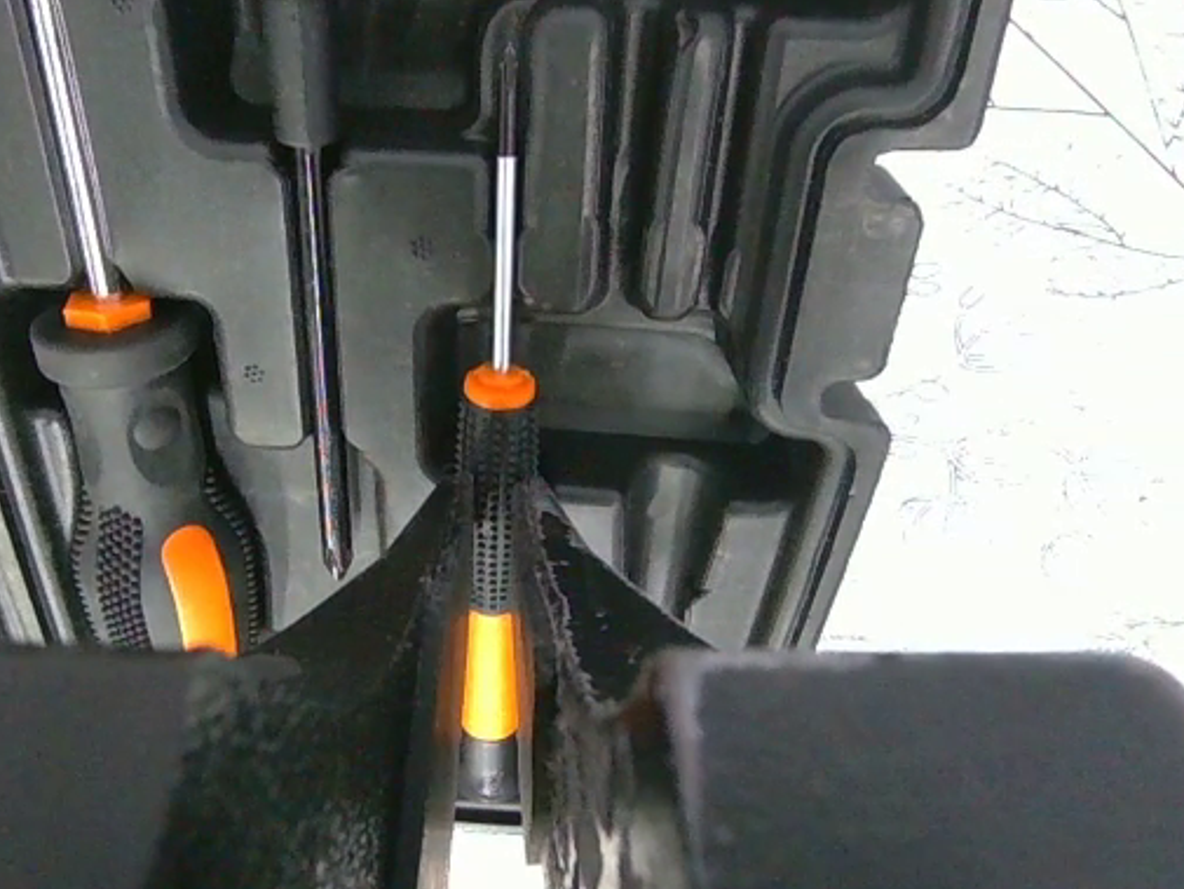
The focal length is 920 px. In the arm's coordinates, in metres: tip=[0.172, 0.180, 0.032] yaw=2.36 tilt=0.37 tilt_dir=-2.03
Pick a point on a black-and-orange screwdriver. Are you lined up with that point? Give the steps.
Black-and-orange screwdriver: pixel (495, 439)
Spot straight below the gripper: (495, 477)
Error right in the image: about 0.001 m
Error up in the image: about 0.012 m
Image right, in the arm's axes = (cos(yaw), sin(yaw)) = (cos(2.36), sin(2.36)) = (-0.710, 0.704)
Image up, in the arm's axes = (-sin(yaw), cos(yaw)) = (-0.704, -0.710)
Move = error right * image right + error up * image up = 0.001 * (-0.710, 0.704) + 0.012 * (-0.704, -0.710) = (-0.009, -0.008) m
Target = tip + move = (0.172, 0.180) + (-0.009, -0.008) = (0.163, 0.172) m
Length of the move = sqrt((-0.009)^2 + (-0.008)^2) = 0.012 m
Lined up (within 0.02 m)? 0.012 < 0.02, so yes
